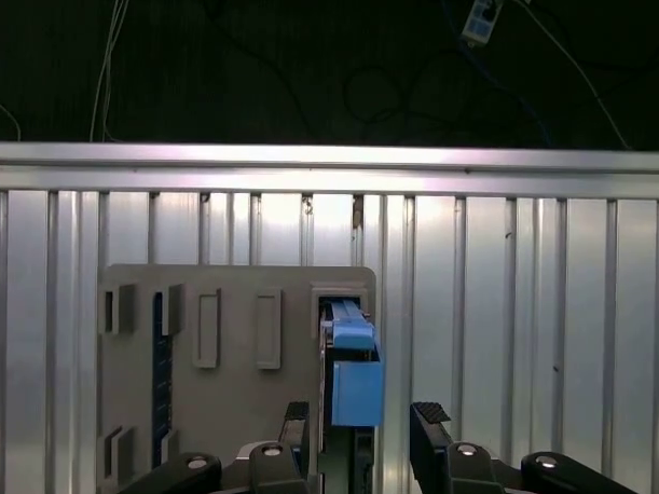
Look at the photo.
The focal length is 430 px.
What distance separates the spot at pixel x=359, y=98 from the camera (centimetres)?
around 117.0 cm

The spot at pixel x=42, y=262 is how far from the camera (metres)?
around 0.336 m

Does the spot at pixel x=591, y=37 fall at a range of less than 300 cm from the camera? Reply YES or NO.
YES

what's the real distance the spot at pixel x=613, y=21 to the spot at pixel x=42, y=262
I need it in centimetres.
around 145.3 cm

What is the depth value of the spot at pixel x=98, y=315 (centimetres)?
around 30.4 cm

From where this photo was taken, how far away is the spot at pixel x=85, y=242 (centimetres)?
around 33.6 cm

